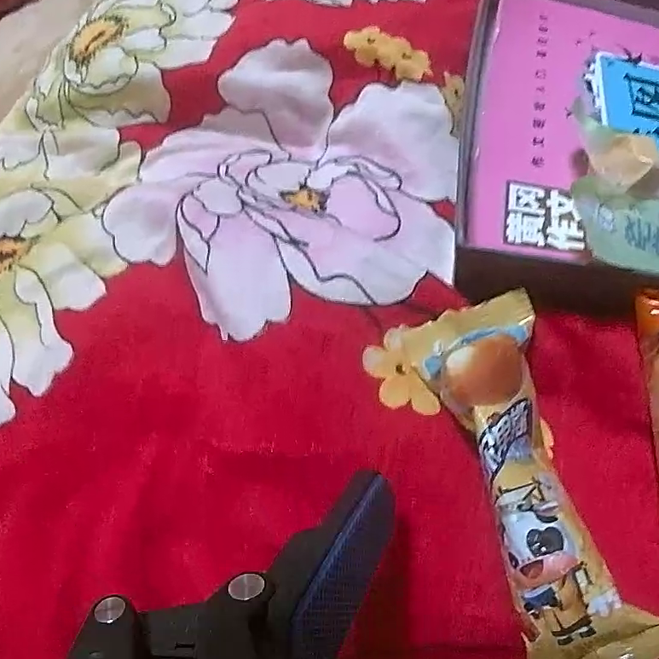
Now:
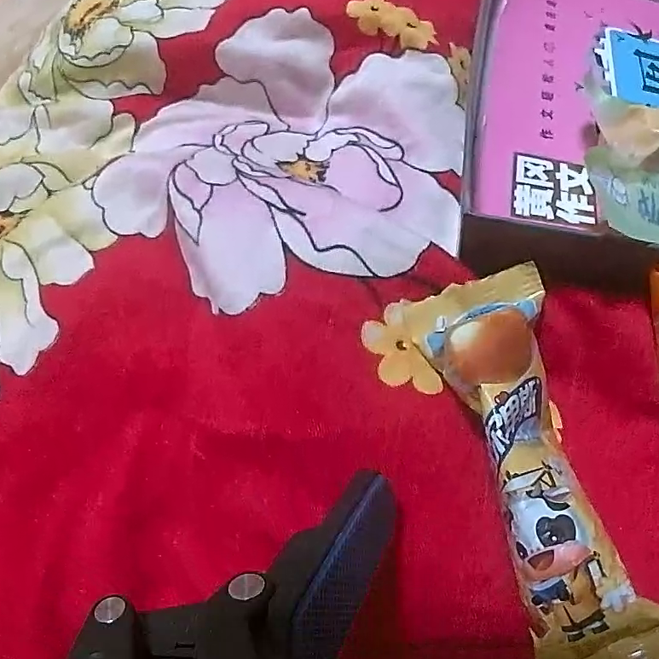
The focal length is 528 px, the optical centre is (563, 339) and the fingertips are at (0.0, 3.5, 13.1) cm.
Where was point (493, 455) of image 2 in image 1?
[486, 471]
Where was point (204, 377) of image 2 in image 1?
[212, 402]
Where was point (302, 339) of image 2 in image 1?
[307, 365]
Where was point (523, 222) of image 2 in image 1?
[514, 251]
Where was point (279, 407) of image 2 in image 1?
[285, 430]
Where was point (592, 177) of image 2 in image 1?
[580, 206]
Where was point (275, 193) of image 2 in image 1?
[279, 224]
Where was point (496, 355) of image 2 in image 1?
[489, 378]
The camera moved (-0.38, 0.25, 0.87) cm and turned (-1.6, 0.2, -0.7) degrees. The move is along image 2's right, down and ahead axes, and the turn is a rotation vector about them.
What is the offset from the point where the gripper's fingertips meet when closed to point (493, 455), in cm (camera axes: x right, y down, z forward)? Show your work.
Match in image 1: (486, 471)
Lens distortion: too large to triangulate
Depth by eye ≈ 12.0 cm
Right of the camera = (x − centre x) × depth / focal length = (493 − 563) × 12.0 / 528 = -1.6 cm
Down from the camera = (y − centre y) × depth / focal length = (455 − 339) × 12.0 / 528 = 2.6 cm
From the fingertips = (right, down, depth) − fingertips = (-1.6, 2.6, 12.0) − (0.0, 3.5, 13.1) = (-1.6, -0.9, -1.1) cm
Between the fingers? maybe
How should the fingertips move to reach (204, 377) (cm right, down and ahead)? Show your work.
Match in image 1: (212, 402)
Lens distortion: too large to triangulate
Depth by eye ≈ 12.2 cm
Right of the camera ≈ -10.0 cm
Down from the camera ≈ 1.1 cm
From the fingertips = (right, down, depth) − fingertips = (-10.0, 1.1, 12.2) − (0.0, 3.5, 13.1) = (-10.0, -2.4, -0.9) cm
Between the fingers? no
